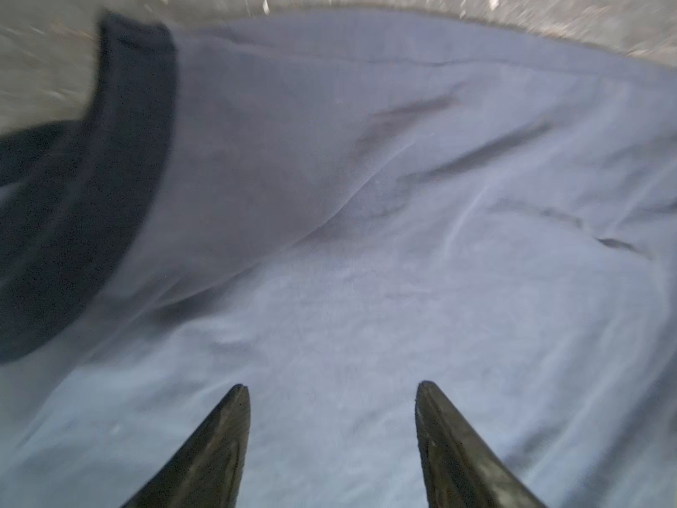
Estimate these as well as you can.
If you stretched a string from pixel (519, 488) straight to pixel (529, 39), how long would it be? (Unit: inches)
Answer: 8 inches
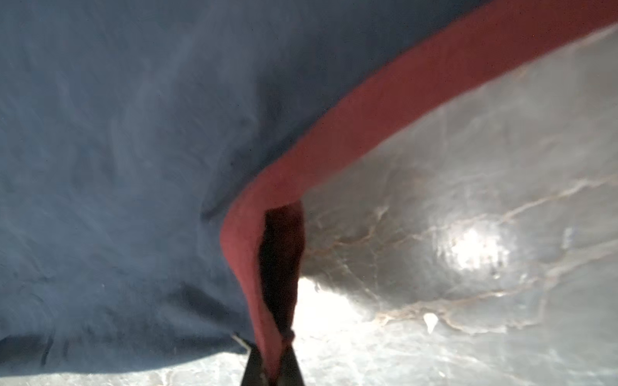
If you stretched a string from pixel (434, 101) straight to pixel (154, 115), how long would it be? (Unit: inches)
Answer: 4 inches
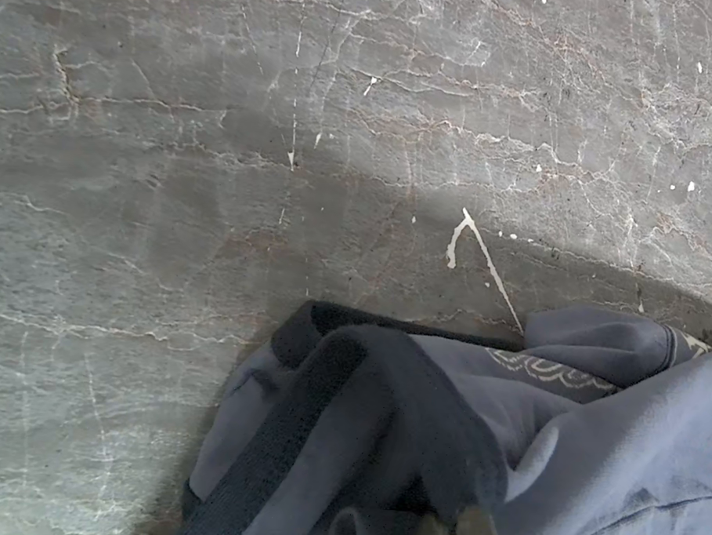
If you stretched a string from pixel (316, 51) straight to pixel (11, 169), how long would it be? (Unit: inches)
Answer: 4 inches
